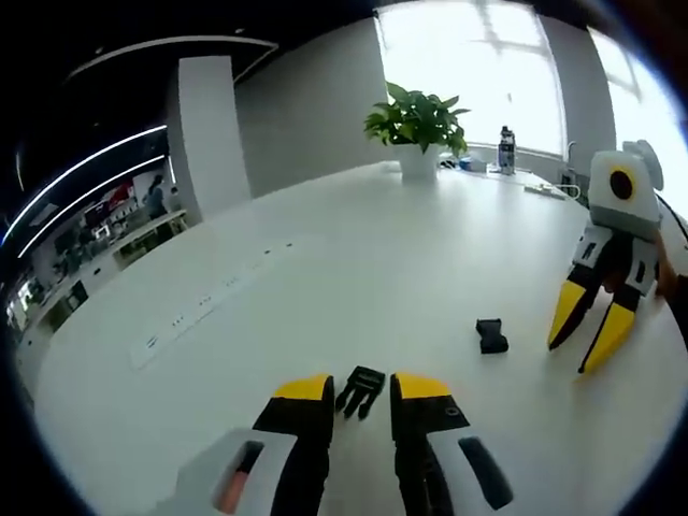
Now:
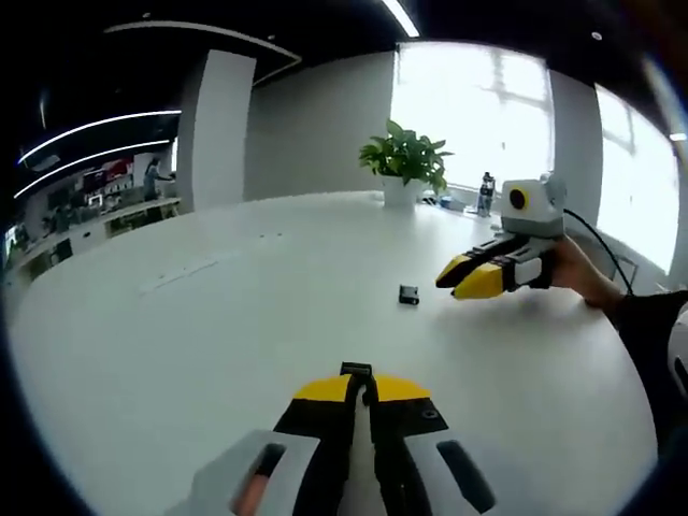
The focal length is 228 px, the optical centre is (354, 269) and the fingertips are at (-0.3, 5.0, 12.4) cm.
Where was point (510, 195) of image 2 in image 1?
[610, 178]
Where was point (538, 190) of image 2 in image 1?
[642, 173]
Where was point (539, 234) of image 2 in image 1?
[643, 236]
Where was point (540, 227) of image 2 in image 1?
[647, 226]
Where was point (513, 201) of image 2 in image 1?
[614, 187]
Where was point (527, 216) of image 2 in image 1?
[631, 210]
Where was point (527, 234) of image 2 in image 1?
[628, 233]
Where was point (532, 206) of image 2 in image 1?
[640, 198]
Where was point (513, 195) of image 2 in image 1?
[614, 178]
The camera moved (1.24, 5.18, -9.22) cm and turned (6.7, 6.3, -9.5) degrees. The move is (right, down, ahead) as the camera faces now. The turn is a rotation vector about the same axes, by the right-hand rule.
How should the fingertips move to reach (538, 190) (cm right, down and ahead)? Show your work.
Match in image 1: (642, 173)
Lens distortion: significant, but it mostly cancels in the depth
With the camera's turn undone = (642, 173) rotated by (-6.7, -6.3, 9.5) degrees = (586, 251)
Shift in y = 251 − 190 = 61 px
Pixels from centre = 251 − 269 = -18 px
Depth = (focal length × move down − pixels from centre × move ahead) ÷ shift = (228 × 5.18 − (-18) × (-9.22)) ÷ 61 = (1181.04 − 165.96) ÷ 61 = 1015.08 ÷ 61 = 16.6 cm
Right of the camera ≈ 19.0 cm
Down from the camera ≈ -8.1 cm
Offset = (right, down, depth) − fingertips = (19.0, -8.1, 16.6) − (-0.3, 5.0, 12.4) = (19.3, -13.1, 4.2) cm
Would closing now pinch that exact spot? no
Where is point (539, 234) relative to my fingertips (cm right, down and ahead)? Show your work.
Match in image 1: (643, 236)
Lens distortion: too large to triangulate
Estimated depth ≈ 18.9 cm
Right of the camera ≈ 20.7 cm
Down from the camera ≈ -3.9 cm
Offset = (right, down, depth) − fingertips = (20.7, -3.9, 18.9) − (-0.3, 5.0, 12.4) = (21.0, -8.9, 6.5) cm
Would closing now pinch that exact spot? no
